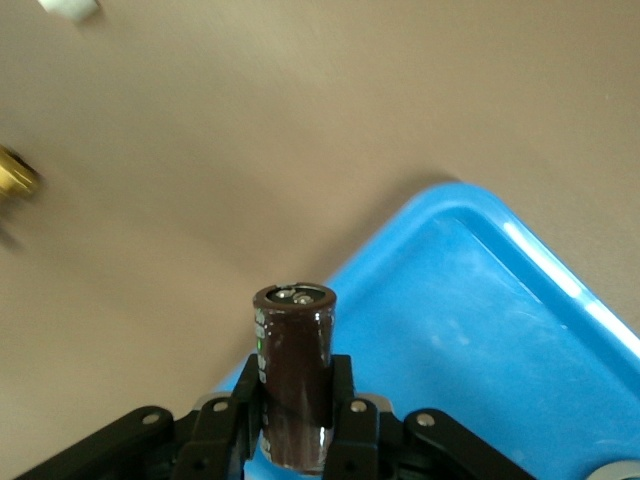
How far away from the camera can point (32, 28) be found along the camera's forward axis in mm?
293

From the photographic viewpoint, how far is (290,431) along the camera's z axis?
0.129 m

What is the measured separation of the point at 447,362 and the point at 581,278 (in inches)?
4.20

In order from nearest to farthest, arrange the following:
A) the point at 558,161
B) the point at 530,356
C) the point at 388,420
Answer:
1. the point at 388,420
2. the point at 558,161
3. the point at 530,356

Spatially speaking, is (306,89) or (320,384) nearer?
(320,384)

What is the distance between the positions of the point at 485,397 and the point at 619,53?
240 mm

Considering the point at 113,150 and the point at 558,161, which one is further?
the point at 113,150

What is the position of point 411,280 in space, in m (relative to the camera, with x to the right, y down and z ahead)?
(0.062, 0.026, 0.274)

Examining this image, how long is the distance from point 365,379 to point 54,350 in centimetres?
27.2

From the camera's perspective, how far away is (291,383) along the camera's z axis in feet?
0.415

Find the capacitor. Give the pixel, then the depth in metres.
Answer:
(294, 376), 0.126 metres

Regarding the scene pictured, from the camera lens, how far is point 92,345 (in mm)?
330

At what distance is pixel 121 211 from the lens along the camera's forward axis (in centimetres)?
30.5

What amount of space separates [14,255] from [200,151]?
0.637 feet

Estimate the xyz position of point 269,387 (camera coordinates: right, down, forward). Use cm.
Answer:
(-1.8, 4.9, 13.1)

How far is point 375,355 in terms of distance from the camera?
28.7 centimetres

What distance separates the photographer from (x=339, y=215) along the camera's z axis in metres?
0.278

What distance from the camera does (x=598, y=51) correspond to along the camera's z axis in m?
0.236
